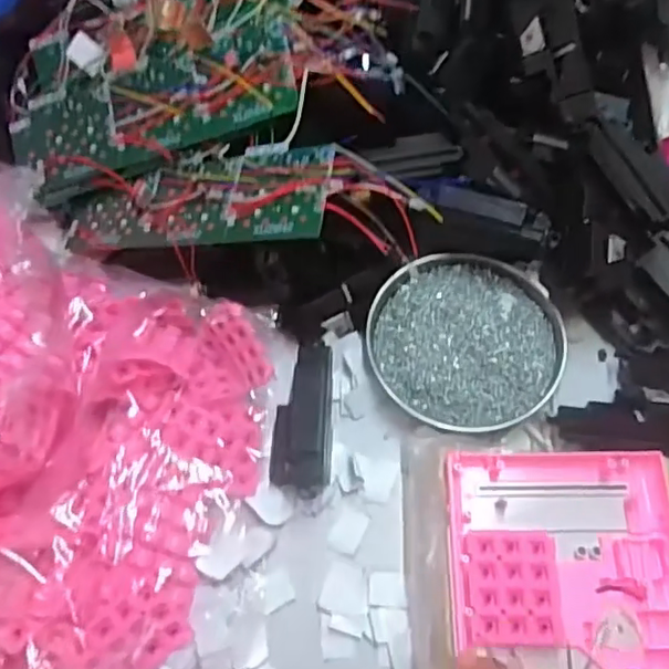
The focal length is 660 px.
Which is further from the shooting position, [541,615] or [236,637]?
[236,637]

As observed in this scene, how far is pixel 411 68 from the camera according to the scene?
481mm

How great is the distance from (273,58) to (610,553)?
38.7 centimetres

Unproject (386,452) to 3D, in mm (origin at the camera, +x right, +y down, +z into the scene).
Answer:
(36, 81, 451)

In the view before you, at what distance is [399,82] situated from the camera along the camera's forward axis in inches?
19.13

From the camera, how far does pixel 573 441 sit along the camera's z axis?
0.437 meters

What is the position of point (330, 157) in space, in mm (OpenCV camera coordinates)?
(-3, -115, 430)

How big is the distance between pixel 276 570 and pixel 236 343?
148mm

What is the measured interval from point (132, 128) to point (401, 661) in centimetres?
40.7

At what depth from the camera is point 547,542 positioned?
0.383 metres

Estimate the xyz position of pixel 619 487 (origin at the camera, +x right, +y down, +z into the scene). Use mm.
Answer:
(175, 94, 402)

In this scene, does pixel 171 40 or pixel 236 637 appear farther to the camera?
pixel 171 40

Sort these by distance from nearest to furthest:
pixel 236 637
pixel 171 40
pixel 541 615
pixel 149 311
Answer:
1. pixel 541 615
2. pixel 236 637
3. pixel 149 311
4. pixel 171 40

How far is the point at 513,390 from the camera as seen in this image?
0.453 m

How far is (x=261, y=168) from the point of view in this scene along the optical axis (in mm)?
455

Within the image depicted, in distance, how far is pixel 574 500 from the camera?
403 mm

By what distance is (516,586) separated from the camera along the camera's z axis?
37.4cm

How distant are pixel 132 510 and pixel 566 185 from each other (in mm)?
358

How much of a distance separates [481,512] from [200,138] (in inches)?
12.62

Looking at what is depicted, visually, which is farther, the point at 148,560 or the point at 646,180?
the point at 646,180

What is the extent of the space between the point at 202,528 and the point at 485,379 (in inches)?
8.31

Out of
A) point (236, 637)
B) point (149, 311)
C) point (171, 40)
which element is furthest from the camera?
point (171, 40)

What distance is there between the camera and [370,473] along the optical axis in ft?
1.455
